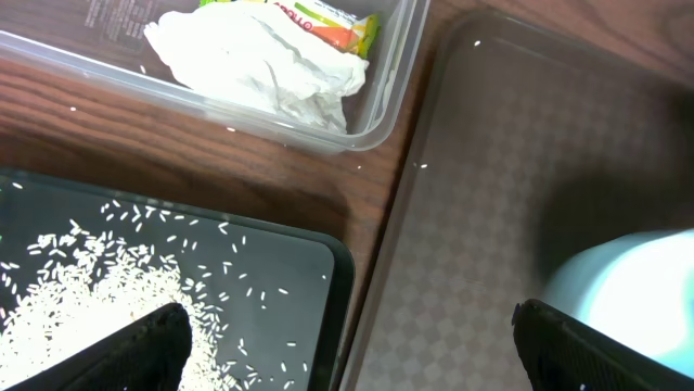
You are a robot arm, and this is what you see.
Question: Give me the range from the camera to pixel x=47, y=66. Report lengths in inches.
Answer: 9.7

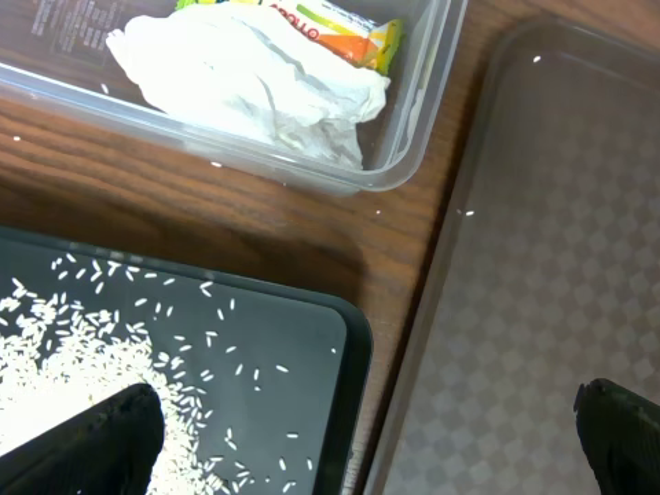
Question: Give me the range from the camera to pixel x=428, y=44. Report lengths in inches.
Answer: 7.8

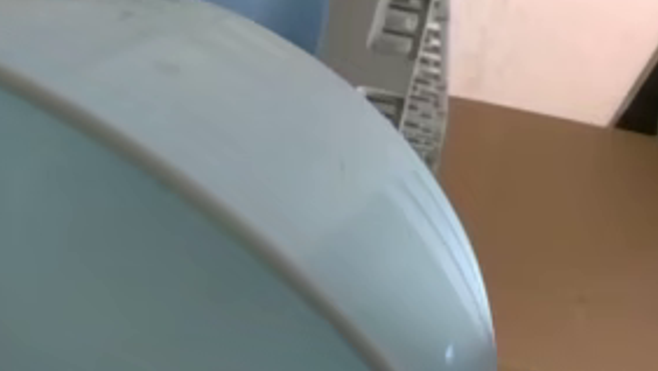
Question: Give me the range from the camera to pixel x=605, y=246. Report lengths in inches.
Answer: 45.6

